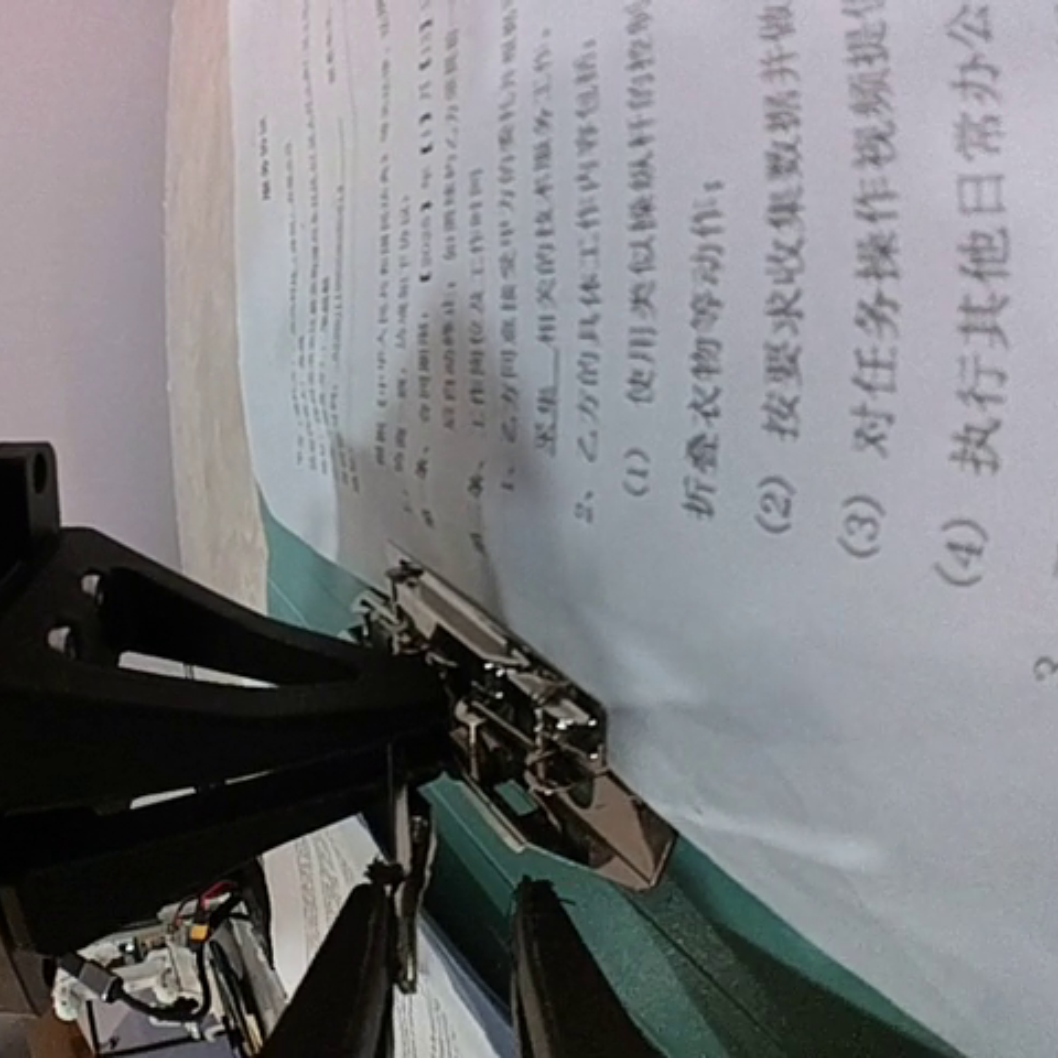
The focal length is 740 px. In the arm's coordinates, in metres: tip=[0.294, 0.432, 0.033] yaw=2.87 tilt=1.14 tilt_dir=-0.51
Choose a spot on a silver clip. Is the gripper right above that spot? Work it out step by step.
Silver clip: at (530, 732)
Going straight down, the gripper lands at: (576, 868)
Error right in the image ≈ -0.003 m
Error up in the image ≈ 0.024 m
Image right, in the arm's axes = (cos(yaw), sin(yaw)) = (cos(2.87), sin(2.87)) = (-0.963, 0.268)
Image up, in the arm's axes = (-sin(yaw), cos(yaw)) = (-0.268, -0.963)
Move = error right × image right + error up × image up = -0.003 × (-0.963, 0.268) + 0.024 × (-0.268, -0.963) = (-0.004, -0.024) m
New position = tip + move = (0.294, 0.432) + (-0.004, -0.024) = (0.290, 0.408) m
Length of the move = √((-0.004)² + (-0.024)²) = 0.024 m
Lined up (within 0.02 m)? 0.024 ≥ 0.02, so no
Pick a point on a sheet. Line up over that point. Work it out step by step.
Sheet: at (699, 320)
Going straight down, the gripper lands at: (576, 868)
Error right in the image ≈ 0.019 m
Error up in the image ≈ 0.076 m
Image right, in the arm's axes = (cos(yaw), sin(yaw)) = (cos(2.87), sin(2.87)) = (-0.963, 0.268)
Image up, in the arm's axes = (-sin(yaw), cos(yaw)) = (-0.268, -0.963)
Move = error right × image right + error up × image up = 0.019 × (-0.963, 0.268) + 0.076 × (-0.268, -0.963) = (-0.039, -0.068) m
New position = tip + move = (0.294, 0.432) + (-0.039, -0.068) = (0.255, 0.364) m
Length of the move = √((-0.039)² + (-0.068)²) = 0.078 m
Lined up already (within 0.02 m)? 0.078 ≥ 0.02, so no
